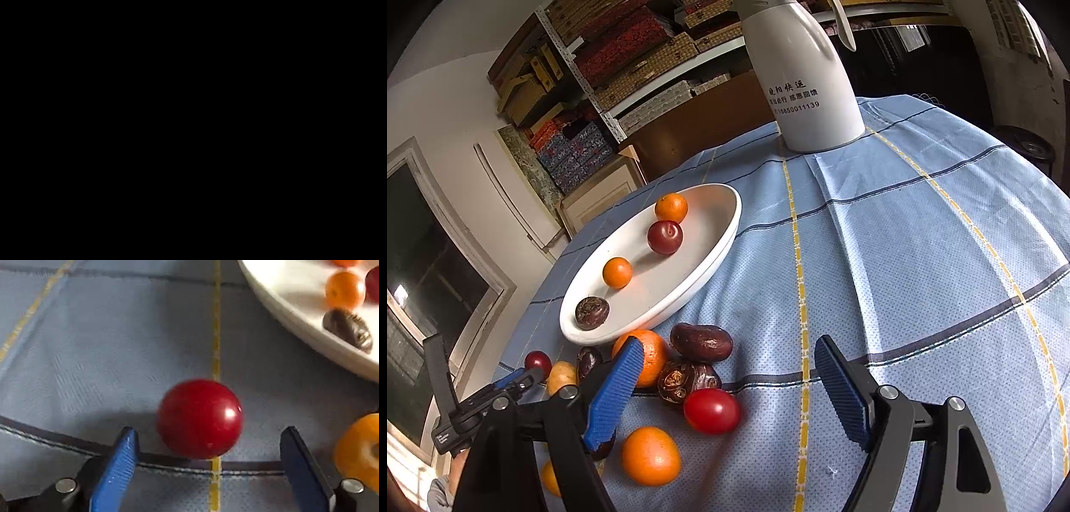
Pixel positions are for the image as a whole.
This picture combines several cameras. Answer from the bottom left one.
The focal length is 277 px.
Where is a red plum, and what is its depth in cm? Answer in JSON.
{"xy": [199, 419], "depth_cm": 11.1}
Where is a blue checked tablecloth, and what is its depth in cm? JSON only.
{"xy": [79, 337], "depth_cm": 18.2}
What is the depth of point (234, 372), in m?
0.175
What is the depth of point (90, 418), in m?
0.142
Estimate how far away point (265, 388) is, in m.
0.169
